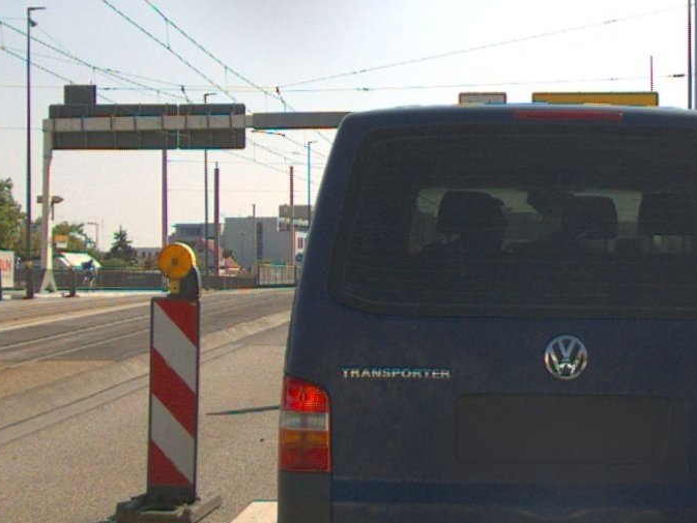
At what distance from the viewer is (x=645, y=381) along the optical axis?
4932 mm

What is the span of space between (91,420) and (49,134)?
6628cm

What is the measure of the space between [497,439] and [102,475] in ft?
21.4

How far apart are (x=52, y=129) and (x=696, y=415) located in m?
76.4

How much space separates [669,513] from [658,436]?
230 millimetres

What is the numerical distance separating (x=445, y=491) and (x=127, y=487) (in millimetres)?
6116

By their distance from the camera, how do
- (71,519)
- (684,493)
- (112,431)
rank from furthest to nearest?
(112,431)
(71,519)
(684,493)

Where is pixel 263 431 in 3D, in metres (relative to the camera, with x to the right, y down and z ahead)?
(-0.69, 1.33, 14.05)

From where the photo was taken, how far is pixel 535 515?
4925 millimetres

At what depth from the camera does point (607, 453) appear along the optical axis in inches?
197

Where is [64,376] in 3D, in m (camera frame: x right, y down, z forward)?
(-2.87, 1.11, 17.62)

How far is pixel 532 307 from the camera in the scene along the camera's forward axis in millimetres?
5011

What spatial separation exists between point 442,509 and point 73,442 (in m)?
8.69

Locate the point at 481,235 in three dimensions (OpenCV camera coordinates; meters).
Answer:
(0.40, -0.08, 5.07)

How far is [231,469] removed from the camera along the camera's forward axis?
38.6 ft

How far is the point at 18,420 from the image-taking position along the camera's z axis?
1456 centimetres

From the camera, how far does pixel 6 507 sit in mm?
10087

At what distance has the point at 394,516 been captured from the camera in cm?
498

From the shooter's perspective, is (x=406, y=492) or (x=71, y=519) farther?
(x=71, y=519)

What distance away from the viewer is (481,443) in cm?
498

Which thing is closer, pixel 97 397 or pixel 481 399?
pixel 481 399

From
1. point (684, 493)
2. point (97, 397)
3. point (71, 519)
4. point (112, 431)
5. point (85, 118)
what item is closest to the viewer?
point (684, 493)

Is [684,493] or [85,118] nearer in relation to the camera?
[684,493]
